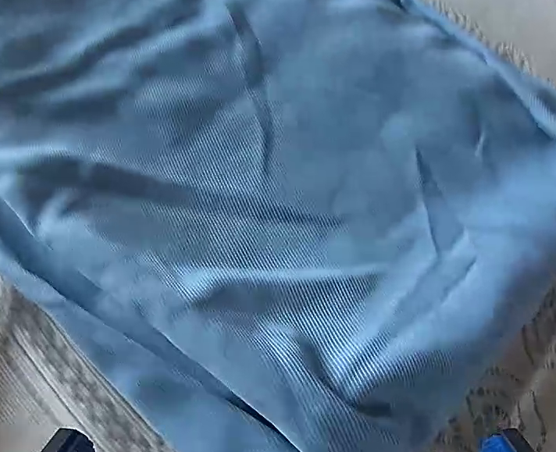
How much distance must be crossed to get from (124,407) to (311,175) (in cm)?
10.7

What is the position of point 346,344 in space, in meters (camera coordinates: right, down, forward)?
(0.020, 0.035, 0.138)

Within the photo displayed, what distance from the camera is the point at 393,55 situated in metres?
0.202

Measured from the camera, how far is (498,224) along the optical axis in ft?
0.518

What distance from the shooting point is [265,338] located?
0.456 feet

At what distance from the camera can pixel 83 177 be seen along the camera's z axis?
17.2 centimetres

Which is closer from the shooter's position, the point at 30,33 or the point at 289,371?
the point at 289,371

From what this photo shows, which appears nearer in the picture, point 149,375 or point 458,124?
point 149,375

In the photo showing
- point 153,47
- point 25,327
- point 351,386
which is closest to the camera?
point 351,386

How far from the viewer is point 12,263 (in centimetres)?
16.1

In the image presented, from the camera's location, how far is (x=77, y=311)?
0.501ft

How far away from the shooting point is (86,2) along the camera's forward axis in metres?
0.223

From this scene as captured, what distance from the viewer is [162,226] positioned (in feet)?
0.537

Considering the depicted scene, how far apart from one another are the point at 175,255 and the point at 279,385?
56 millimetres

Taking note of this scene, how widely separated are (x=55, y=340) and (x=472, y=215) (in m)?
0.159

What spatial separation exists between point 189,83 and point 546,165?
5.97 inches

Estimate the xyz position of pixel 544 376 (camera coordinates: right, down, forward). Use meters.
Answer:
(0.104, 0.056, 0.159)

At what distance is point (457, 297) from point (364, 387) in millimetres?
42

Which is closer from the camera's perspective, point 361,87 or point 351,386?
point 351,386

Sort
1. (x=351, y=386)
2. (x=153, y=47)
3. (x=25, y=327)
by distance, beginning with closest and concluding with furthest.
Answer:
(x=351, y=386)
(x=25, y=327)
(x=153, y=47)

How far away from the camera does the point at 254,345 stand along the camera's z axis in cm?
13.7

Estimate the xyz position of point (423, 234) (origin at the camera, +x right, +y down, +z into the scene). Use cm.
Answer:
(5.0, 0.2, 16.1)

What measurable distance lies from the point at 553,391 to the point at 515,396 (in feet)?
0.061
